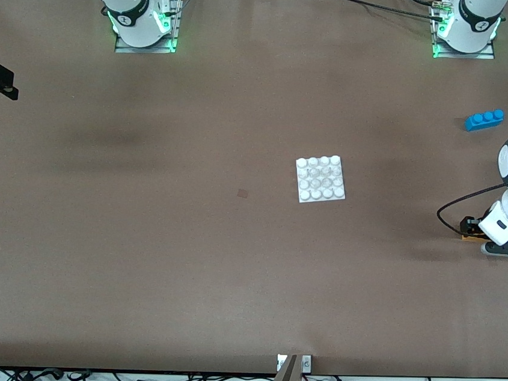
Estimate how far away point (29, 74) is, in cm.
124.0
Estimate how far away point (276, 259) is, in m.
1.05
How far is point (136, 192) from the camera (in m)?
1.11
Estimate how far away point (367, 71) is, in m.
1.24
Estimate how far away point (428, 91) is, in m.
1.21
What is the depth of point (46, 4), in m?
1.32
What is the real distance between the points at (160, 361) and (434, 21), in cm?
129.3
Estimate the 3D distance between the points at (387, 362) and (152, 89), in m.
1.03
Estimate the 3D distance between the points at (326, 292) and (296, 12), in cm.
90.6
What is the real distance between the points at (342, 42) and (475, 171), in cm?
57.4
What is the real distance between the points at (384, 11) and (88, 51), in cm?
98.1
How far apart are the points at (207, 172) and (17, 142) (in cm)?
58.1
